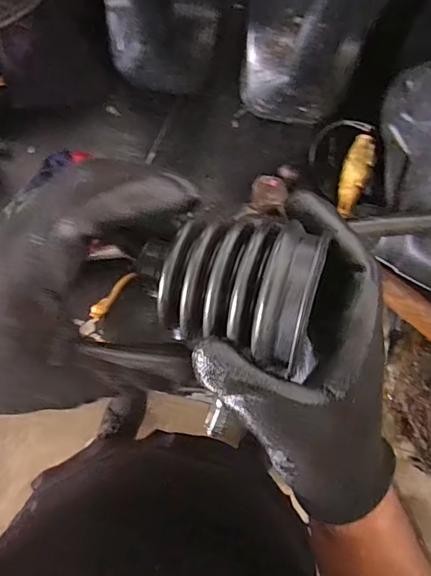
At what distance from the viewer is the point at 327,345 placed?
0.237 m

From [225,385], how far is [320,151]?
17.35 inches

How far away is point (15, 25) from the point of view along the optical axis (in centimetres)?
47.0

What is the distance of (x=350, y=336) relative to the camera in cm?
23.0

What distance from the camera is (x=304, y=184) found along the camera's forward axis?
562 millimetres

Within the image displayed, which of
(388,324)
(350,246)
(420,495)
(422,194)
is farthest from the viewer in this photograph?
(420,495)

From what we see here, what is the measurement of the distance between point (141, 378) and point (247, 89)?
1.341 feet

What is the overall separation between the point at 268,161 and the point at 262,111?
0.197 ft

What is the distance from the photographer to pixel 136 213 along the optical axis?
20.2 centimetres

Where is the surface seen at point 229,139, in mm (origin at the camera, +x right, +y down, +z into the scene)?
(17, -182, 582)

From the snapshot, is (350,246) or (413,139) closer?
(350,246)

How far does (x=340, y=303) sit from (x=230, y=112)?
1.357ft

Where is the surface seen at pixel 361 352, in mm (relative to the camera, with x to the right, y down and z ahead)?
(70, 31, 228)

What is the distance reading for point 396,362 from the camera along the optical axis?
518 millimetres

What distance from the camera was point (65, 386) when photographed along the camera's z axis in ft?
0.713

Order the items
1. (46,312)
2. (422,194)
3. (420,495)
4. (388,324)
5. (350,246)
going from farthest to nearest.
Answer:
(420,495) > (388,324) > (422,194) > (350,246) > (46,312)

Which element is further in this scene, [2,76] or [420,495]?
[420,495]

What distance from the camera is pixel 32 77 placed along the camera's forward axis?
548 mm

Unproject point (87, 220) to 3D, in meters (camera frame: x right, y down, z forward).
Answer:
(-0.052, -0.027, 0.191)

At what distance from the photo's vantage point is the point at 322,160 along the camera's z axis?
1.871ft

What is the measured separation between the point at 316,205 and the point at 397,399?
0.356 metres

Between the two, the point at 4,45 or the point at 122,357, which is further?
the point at 4,45

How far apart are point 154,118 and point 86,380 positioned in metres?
0.436
